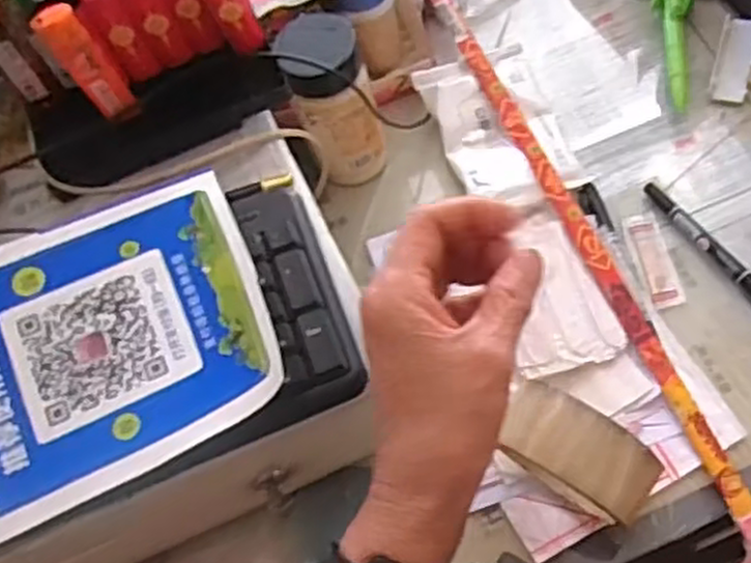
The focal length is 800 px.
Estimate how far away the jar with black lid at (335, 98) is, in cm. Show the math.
Edges: (302, 13), (368, 181)
Real size ~ 12.1 cm
Size in pixels = sqrt((368 - 302)**2 + (181 - 13)**2) = 180 px
Distance from the camera = focal length * real size / size in pixels = 800 * 12.1 / 180 = 53.8 cm
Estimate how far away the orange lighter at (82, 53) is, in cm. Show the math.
Edges: (41, 9), (127, 113)
Real size ~ 7.3 cm
Size in pixels = sqrt((127 - 41)**2 + (113 - 9)**2) = 135 px
Distance from the camera = focal length * real size / size in pixels = 800 * 7.3 / 135 = 43.3 cm
